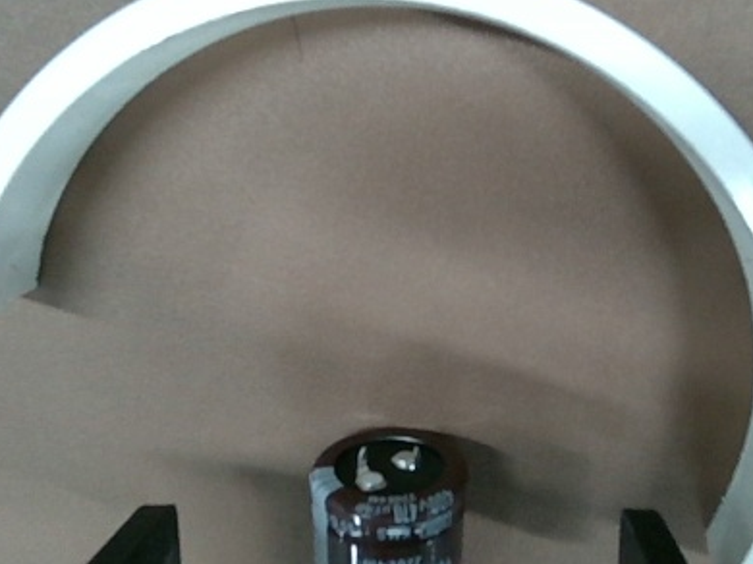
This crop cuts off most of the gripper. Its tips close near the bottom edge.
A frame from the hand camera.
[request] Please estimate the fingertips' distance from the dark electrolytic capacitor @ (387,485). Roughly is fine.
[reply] 32 millimeters
